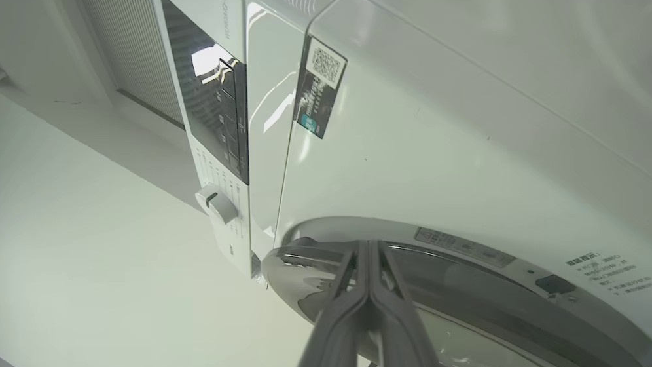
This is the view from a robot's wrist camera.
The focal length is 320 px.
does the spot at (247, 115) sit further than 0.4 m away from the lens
no
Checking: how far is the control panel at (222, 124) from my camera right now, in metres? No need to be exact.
0.28 m
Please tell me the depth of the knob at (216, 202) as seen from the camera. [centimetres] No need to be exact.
39 cm
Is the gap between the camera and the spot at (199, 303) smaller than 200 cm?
yes
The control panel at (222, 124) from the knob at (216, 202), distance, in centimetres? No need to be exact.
14 cm
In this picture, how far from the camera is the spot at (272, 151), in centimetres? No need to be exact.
26 cm
